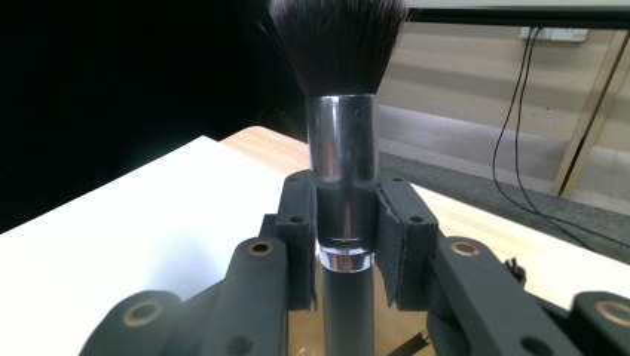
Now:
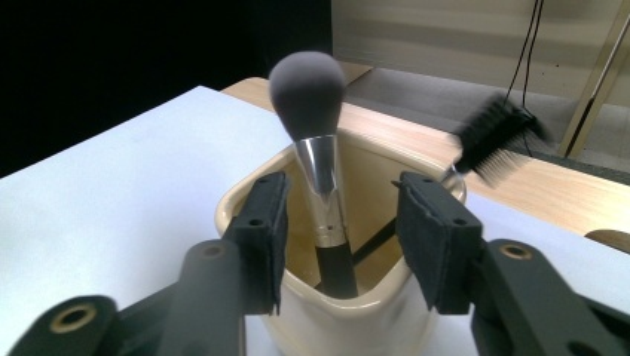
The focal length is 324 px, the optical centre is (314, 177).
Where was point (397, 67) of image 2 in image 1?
[393, 103]
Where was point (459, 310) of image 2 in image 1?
on the gripper
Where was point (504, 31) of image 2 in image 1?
[496, 75]
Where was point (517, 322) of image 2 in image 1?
on the gripper
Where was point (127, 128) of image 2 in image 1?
[127, 178]
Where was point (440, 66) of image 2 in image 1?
[435, 104]
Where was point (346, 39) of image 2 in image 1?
hidden
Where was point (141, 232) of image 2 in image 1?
hidden
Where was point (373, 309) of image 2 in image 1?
out of view
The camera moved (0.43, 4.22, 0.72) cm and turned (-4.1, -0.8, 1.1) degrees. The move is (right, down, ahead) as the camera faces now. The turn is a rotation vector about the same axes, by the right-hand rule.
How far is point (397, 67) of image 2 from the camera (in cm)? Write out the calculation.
Match in image 1: (393, 103)
Lens distortion: small
Without the rotation = (393, 103) rotated by (4.1, 0.8, -1.1) degrees = (398, 76)
Parallax in y = 76 - 67 = 9 px, too small to triangulate
Depth by eye ≈ 147.5 cm
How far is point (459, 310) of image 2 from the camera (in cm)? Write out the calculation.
Match in image 1: it moves with the camera, so can't triangulate
Depth by eye ≈ 7.4 cm
